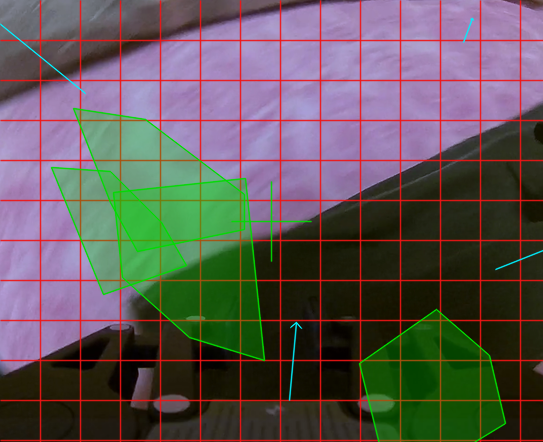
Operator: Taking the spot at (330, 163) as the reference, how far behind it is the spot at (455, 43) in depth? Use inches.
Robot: 4
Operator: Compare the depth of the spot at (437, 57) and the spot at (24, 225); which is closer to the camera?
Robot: spot at (24, 225)
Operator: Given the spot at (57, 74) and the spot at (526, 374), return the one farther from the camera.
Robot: spot at (57, 74)
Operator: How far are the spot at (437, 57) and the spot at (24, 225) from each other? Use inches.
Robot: 17
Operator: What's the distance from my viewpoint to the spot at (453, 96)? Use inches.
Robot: 12
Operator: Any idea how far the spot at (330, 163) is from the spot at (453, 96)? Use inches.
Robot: 7
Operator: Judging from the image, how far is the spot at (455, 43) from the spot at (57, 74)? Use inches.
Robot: 18
